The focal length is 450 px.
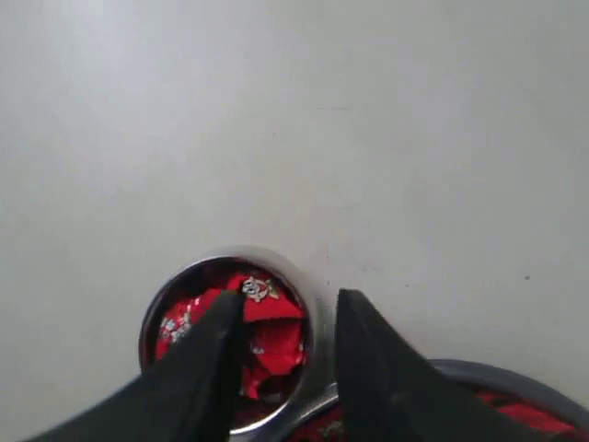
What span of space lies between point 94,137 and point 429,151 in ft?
0.637

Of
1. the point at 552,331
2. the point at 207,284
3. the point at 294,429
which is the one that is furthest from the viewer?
the point at 552,331

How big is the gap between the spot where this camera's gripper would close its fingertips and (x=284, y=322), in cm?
6.5

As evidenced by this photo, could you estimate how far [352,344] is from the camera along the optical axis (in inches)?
3.79

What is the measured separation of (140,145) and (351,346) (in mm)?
206

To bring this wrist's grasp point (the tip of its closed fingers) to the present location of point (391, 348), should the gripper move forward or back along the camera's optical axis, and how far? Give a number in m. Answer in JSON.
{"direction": "back", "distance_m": 0.033}

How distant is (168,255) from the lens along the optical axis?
0.848ft

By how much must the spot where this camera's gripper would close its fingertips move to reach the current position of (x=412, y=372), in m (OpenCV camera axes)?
(0.021, -0.002, -0.041)

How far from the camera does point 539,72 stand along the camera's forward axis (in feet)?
0.867

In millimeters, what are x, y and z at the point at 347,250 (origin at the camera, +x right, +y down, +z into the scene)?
(31, 28, 257)

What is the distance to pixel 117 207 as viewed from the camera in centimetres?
26.2

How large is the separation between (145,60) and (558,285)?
268 millimetres

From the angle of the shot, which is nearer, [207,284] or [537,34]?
[207,284]

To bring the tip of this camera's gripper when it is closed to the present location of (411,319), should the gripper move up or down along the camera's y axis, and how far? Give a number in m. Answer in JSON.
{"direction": "down", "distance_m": 0.033}

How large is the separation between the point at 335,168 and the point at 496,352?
0.134 m

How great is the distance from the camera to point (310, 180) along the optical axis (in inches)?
10.28

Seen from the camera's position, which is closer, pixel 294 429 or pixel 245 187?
pixel 294 429

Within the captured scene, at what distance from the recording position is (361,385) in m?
0.089

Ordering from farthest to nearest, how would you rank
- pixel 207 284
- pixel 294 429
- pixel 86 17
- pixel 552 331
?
pixel 86 17, pixel 552 331, pixel 294 429, pixel 207 284

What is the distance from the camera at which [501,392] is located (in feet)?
0.738

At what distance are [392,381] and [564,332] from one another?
0.224 m

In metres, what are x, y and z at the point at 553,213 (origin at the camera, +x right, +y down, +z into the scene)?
(0.146, 0.006, 0.257)

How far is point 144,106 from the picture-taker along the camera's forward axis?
0.267m

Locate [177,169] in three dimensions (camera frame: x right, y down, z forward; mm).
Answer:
(-67, -18, 263)

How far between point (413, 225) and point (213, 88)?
5.54 inches

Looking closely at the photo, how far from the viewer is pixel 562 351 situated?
251 millimetres

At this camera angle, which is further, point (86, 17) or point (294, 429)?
point (86, 17)
